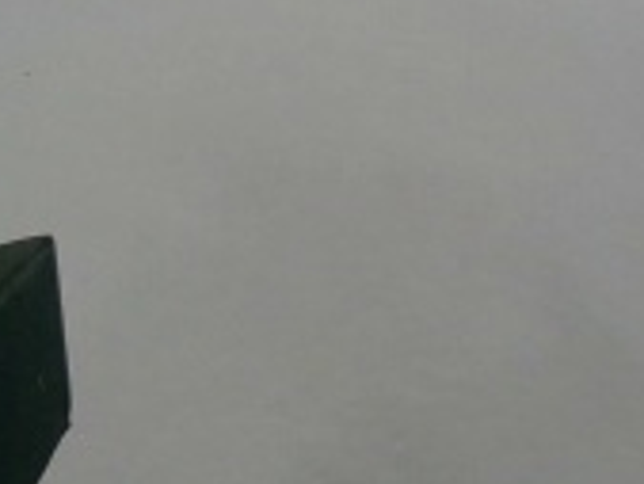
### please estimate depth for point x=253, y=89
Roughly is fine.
approximately 212 mm

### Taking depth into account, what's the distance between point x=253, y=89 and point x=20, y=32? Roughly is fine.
approximately 66 mm

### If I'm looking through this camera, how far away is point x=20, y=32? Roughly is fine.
approximately 221 mm

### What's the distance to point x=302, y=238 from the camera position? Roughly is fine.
approximately 185 mm

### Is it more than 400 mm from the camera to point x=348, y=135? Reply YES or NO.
NO

